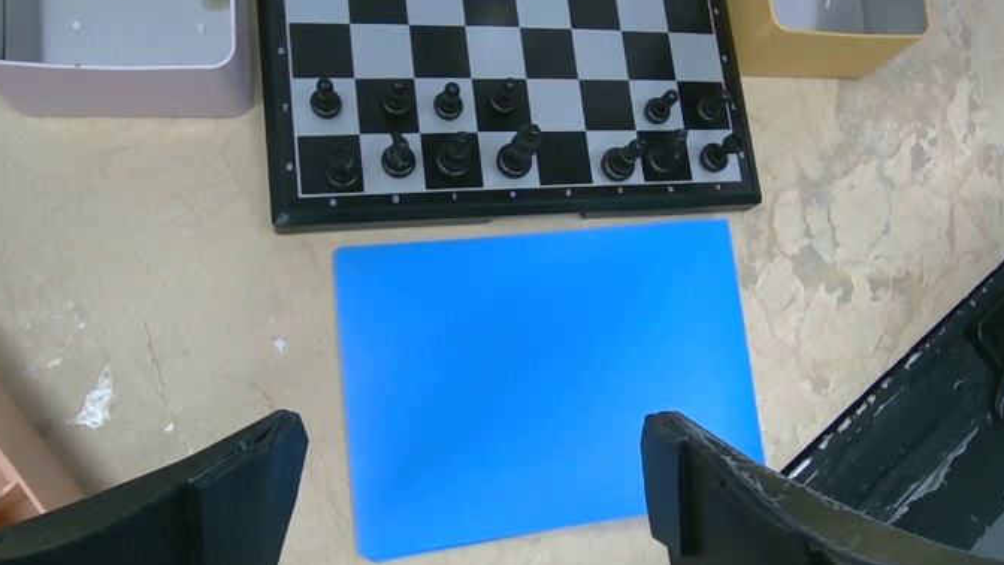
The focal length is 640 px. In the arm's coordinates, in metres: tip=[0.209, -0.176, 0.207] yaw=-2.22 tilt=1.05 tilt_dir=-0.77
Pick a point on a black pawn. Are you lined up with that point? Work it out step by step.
Black pawn: pixel (516, 154)
Going straight down, the gripper lands at: (417, 438)
Offset right in the image ~ 0.046 m
Offset up in the image ~ 0.149 m
Image right, in the arm's axes = (cos(yaw), sin(yaw)) = (cos(-2.22), sin(-2.22)) = (-0.605, -0.797)
Image up, in the arm's axes = (-sin(yaw), cos(yaw)) = (0.797, -0.605)
Move = offset right * image right + offset up * image up = 0.046 * (-0.605, -0.797) + 0.149 * (0.797, -0.605) = (0.091, -0.127) m
Goal = tip + move = (0.209, -0.176) + (0.091, -0.127) = (0.300, -0.303) m
Length of the move = sqrt(0.091**2 + (-0.127)**2) = 0.156 m
Lined up (within 0.02 m)? 0.156 >= 0.02, so no
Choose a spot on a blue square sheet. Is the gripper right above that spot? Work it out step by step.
Blue square sheet: pixel (525, 340)
Going straight down, the gripper lands at: (417, 438)
Offset right in the image ~ 0.056 m
Offset up in the image ~ 0.052 m
Image right, in the arm's axes = (cos(yaw), sin(yaw)) = (cos(-2.22), sin(-2.22)) = (-0.605, -0.797)
Image up, in the arm's axes = (-sin(yaw), cos(yaw)) = (0.797, -0.605)
Move = offset right * image right + offset up * image up = 0.056 * (-0.605, -0.797) + 0.052 * (0.797, -0.605) = (0.008, -0.076) m
Goal = tip + move = (0.209, -0.176) + (0.008, -0.076) = (0.217, -0.252) m
Length of the move = sqrt(0.008**2 + (-0.076)**2) = 0.076 m
Lined up (within 0.02 m)? 0.076 >= 0.02, so no
